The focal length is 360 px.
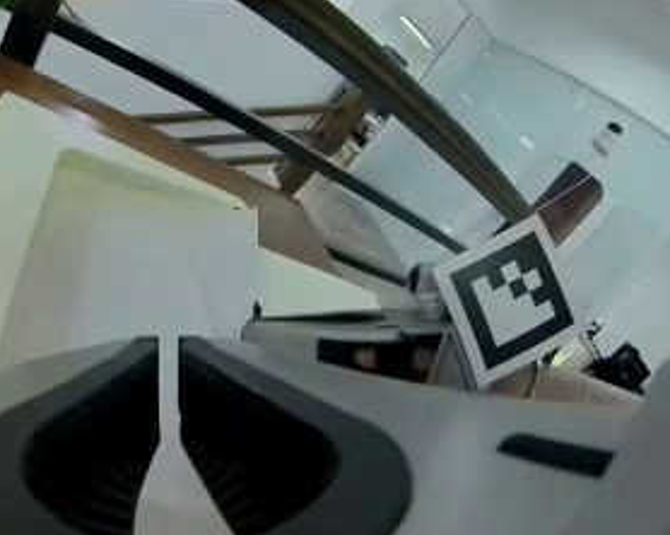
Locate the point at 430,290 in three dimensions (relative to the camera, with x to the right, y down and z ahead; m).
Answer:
(0.057, 0.014, 0.241)

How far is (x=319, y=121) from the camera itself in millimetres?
2297

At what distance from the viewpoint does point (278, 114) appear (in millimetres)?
2118

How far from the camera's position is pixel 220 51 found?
169.3 cm

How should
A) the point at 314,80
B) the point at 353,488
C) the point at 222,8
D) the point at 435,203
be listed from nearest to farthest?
the point at 353,488
the point at 222,8
the point at 314,80
the point at 435,203

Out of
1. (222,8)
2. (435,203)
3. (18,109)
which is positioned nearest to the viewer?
(18,109)

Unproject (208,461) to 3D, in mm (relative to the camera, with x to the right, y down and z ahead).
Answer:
(-31, 57, 100)

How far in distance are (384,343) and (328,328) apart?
0.114ft

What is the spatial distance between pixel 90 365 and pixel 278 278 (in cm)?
33.1

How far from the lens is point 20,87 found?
25.9cm

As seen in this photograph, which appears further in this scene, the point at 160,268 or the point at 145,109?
the point at 145,109

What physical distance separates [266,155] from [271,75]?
0.545 meters

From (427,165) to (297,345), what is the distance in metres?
3.674

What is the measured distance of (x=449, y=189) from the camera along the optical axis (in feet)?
11.696

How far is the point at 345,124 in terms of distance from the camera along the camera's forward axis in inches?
89.23

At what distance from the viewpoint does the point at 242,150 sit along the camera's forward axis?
2.219 m

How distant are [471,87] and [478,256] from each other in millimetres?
4204

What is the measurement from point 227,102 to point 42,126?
406 millimetres

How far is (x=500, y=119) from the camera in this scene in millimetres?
3535

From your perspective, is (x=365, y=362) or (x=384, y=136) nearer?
(x=365, y=362)

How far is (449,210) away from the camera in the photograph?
358.1cm

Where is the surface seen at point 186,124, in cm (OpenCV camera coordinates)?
(-83.4, -84.0, 192.4)
